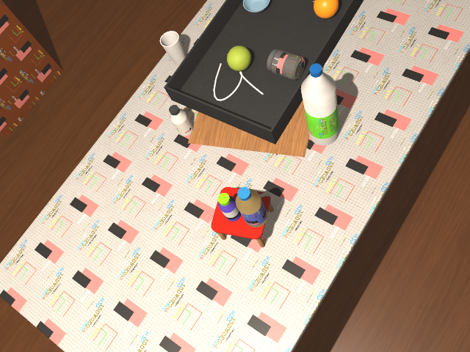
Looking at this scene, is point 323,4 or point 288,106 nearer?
point 288,106

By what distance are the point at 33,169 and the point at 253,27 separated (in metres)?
1.386

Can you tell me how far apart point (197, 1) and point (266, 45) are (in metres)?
1.188

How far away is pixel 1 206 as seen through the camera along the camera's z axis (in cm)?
240.1

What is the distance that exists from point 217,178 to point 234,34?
21.42 inches

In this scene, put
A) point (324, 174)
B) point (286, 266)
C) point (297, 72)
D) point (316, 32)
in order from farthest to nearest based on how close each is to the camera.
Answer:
point (316, 32)
point (297, 72)
point (324, 174)
point (286, 266)

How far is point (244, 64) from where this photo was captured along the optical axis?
1.577 metres

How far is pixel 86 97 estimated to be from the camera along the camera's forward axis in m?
2.572

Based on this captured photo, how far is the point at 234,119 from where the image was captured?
1.495 metres

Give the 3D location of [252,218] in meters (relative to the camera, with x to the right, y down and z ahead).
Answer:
(0.043, 0.107, 1.232)

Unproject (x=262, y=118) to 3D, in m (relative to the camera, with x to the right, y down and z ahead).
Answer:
(0.085, -0.178, 1.535)

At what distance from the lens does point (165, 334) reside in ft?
4.334

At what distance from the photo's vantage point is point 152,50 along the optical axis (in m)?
2.606

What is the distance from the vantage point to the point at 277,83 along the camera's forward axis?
5.170ft

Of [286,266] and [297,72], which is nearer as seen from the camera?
[286,266]

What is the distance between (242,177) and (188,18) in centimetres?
147.4

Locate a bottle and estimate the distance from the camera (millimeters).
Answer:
(181,120), 1500 millimeters

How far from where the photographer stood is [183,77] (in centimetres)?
163.9
